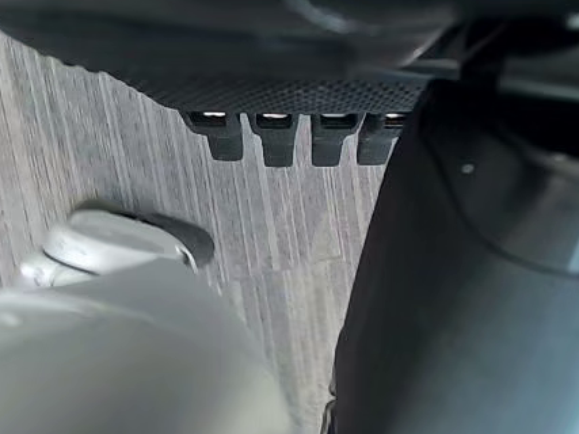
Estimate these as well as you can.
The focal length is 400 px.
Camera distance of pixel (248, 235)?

659 millimeters

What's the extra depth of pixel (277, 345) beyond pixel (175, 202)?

91 millimeters

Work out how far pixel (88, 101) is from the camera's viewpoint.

552 millimeters

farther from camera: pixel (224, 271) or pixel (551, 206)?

pixel (224, 271)

